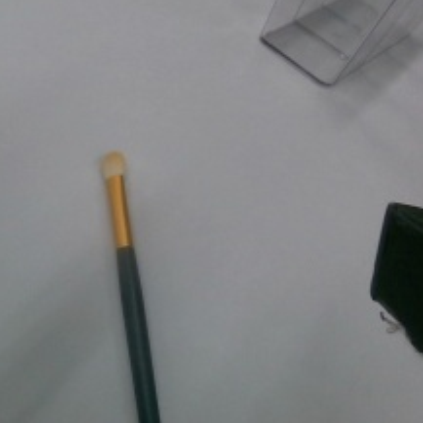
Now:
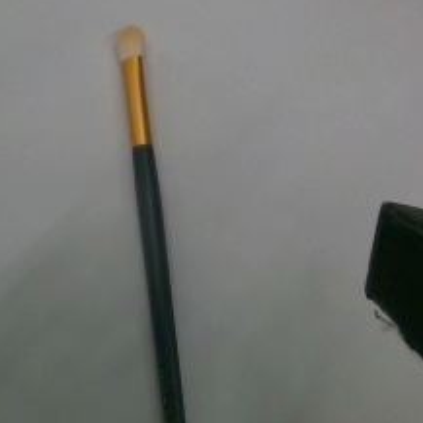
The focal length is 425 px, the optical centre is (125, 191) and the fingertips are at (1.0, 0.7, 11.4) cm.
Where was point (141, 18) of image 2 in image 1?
[122, 146]
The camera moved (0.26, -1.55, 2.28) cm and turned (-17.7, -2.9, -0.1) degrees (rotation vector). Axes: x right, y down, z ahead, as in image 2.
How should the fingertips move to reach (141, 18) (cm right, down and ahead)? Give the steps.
In image 1: (122, 146)
Lens distortion: small
Without the rotation = (122, 146) rotated by (17.7, 2.9, 0.1) degrees = (145, 4)
Disparity in y = 4 − 18 = -14 px
Pixels from centre = 4 − 191 = -187 px
Depth = (focal length × move down − pixels from centre × move ahead) / disparity = (425 × (-1.55) − (-187) × 2.28) / (-14) = (-658.75 − (-426.36)) / (-14) = -232.39 / (-14) = 16.6 cm
Right of the camera = (x − centre x) × depth / focal length = (141 − 125) × 16.6 / 425 = 0.6 cm
Down from the camera = (y − centre y) × depth / focal length = (18 − 191) × 16.6 / 425 = -6.8 cm
From the fingertips = (right, down, depth) − fingertips = (0.6, -6.8, 16.6) − (1.0, 0.7, 11.4) = (-0.4, -7.5, 5.2) cm
Between the fingers? no
